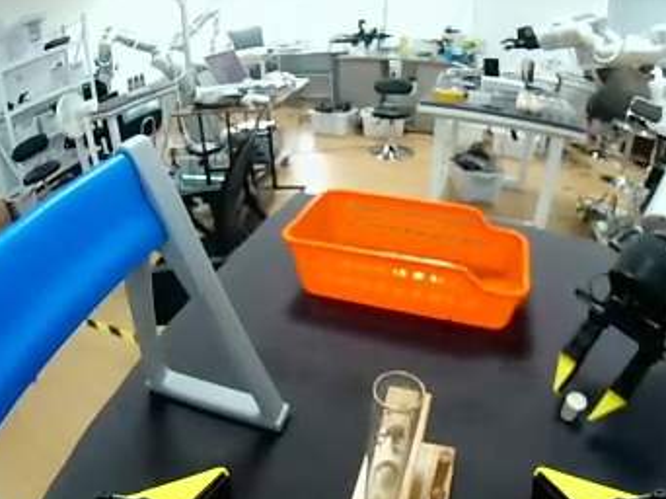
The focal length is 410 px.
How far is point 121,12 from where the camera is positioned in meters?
4.197

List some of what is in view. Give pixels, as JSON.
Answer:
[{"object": "test tube", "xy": [396, 431]}]

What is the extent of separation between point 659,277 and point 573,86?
14.407 ft

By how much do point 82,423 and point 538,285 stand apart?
5.074 ft

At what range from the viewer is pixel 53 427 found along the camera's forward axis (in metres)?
1.222

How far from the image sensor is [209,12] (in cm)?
285.0

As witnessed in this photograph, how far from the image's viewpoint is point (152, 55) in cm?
232.5

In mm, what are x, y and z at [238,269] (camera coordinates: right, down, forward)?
(-139, 27, 599)

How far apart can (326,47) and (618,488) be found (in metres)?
5.465

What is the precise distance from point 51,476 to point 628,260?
5.431 feet

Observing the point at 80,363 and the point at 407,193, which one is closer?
the point at 80,363

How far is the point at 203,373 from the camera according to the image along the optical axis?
1.416 feet

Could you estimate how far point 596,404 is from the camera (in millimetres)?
355

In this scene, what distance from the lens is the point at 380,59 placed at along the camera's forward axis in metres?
3.650

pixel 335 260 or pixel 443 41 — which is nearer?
pixel 335 260

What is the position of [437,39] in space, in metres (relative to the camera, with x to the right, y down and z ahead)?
(0.956, -2.137, 3.671)

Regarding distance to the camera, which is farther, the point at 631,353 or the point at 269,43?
the point at 269,43

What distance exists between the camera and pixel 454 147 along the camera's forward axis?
286.2cm
